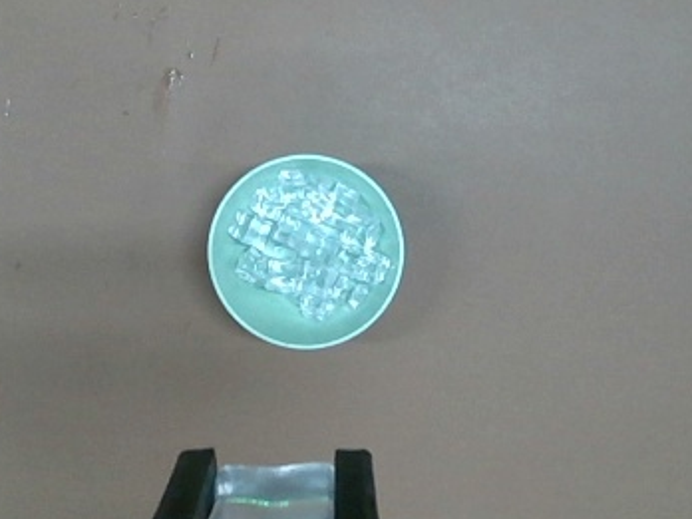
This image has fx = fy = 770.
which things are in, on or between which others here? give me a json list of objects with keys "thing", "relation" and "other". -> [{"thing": "clear chunks", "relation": "in", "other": "green bowl"}, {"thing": "green bowl", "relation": "on", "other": "brownish-grey surface"}, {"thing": "clear object", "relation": "between", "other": "dark gripper fingers"}]
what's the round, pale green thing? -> a bowl
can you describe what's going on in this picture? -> a pale green bowl full of clear, ice-like chunks sits on a plain brownish-grey surface. two dark gripper fingers are at the bottom edge with something clear between them. there are a few small wet-looking spots on the surface near the top left.
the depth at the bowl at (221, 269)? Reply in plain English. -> Along the camera's viewing axis, the bowl at (221, 269) is 54.8 centimeters out.
